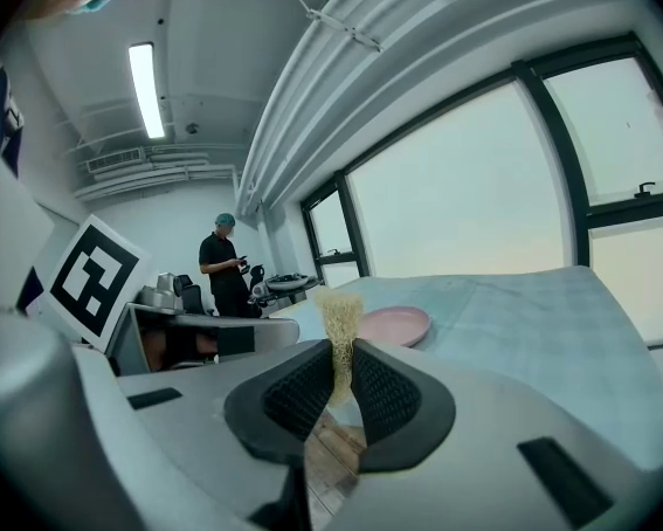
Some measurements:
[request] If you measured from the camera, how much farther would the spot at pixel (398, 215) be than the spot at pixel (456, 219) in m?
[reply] 0.37
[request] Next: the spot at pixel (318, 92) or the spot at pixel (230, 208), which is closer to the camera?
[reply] spot at pixel (318, 92)
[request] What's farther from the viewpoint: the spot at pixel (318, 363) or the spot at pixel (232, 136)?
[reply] spot at pixel (232, 136)
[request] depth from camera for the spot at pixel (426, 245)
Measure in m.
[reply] 1.22
